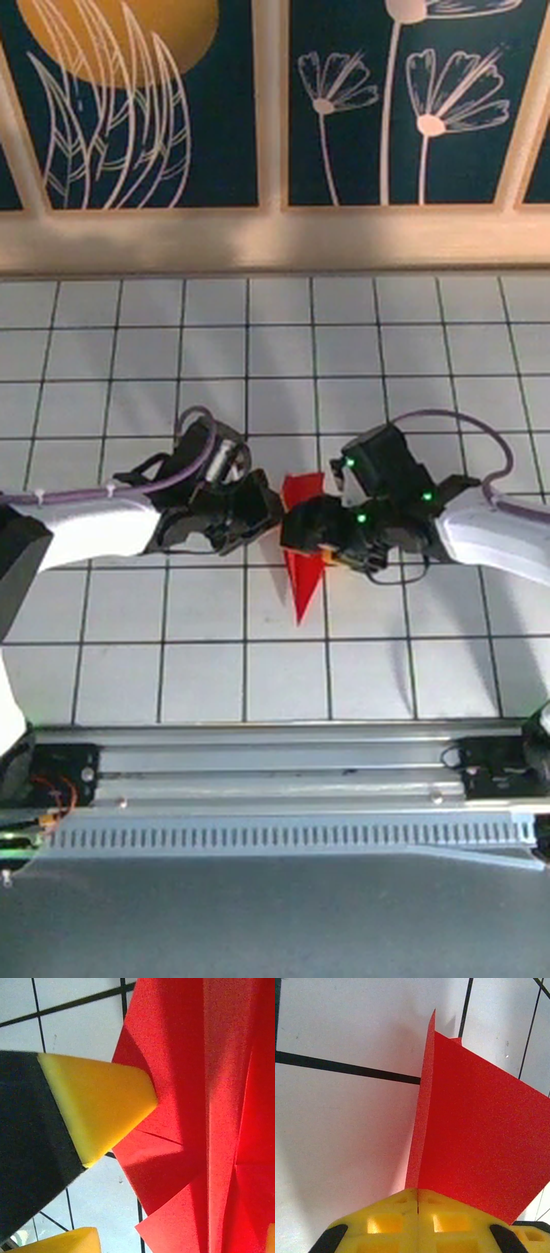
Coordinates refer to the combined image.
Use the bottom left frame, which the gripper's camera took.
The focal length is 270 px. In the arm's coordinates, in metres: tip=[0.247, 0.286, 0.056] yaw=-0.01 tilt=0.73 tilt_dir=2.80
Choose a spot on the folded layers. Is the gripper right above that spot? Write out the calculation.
Folded layers: pixel (229, 1145)
Where the gripper would land: (224, 1207)
Gap right in the image ≈ 0.001 m
Gap up in the image ≈ 0.028 m
Image right, in the arm's axes = (cos(yaw), sin(yaw)) = (cos(-0.01), sin(-0.01)) = (1.000, -0.010)
Image up, in the arm's axes = (-sin(yaw), cos(yaw)) = (0.010, 1.000)
Move = gap right · image right + gap up · image up = 0.001 · (1.000, -0.010) + 0.028 · (0.010, 1.000) = (0.001, 0.028) m
New position = tip + move = (0.247, 0.286) + (0.001, 0.028) = (0.248, 0.314) m
Length of the move = √(0.001² + 0.028²) = 0.028 m
Lined up (within 0.02 m)? 0.028 ≥ 0.02, so no
